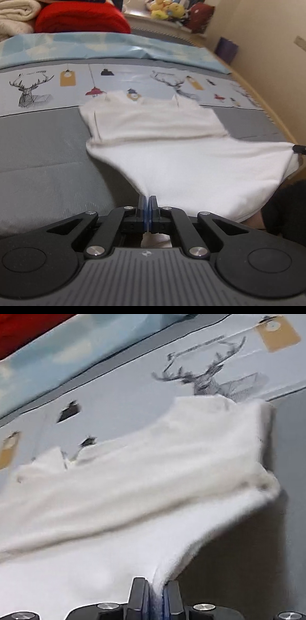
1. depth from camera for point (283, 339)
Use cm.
63.1
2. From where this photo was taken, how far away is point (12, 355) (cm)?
111.3
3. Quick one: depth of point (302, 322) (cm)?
64.0
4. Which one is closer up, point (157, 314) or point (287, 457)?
point (287, 457)
